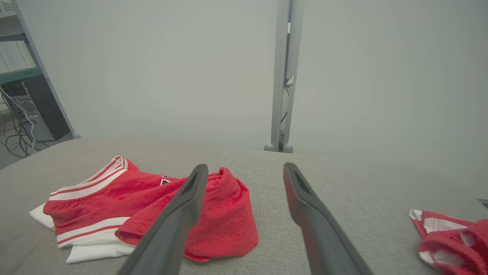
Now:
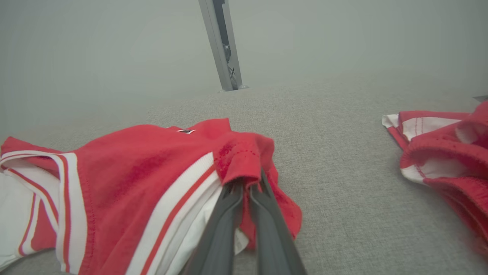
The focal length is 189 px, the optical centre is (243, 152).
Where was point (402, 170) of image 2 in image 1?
[420, 253]
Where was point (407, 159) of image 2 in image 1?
[424, 246]
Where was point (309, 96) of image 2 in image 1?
[353, 177]
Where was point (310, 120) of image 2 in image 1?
[355, 198]
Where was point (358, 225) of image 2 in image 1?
out of view
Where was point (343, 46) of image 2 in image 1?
[381, 133]
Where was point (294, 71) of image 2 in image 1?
[335, 143]
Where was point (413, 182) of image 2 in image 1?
[427, 263]
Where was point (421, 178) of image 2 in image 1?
[432, 261]
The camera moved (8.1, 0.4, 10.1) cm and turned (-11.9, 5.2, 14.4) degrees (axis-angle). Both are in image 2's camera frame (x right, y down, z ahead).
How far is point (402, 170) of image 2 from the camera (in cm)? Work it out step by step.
Match in image 1: (420, 253)
Lens distortion: too large to triangulate
Estimated depth ≈ 15.2 cm
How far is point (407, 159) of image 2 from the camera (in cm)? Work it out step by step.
Match in image 1: (424, 246)
Lens distortion: too large to triangulate
Estimated depth ≈ 15.0 cm
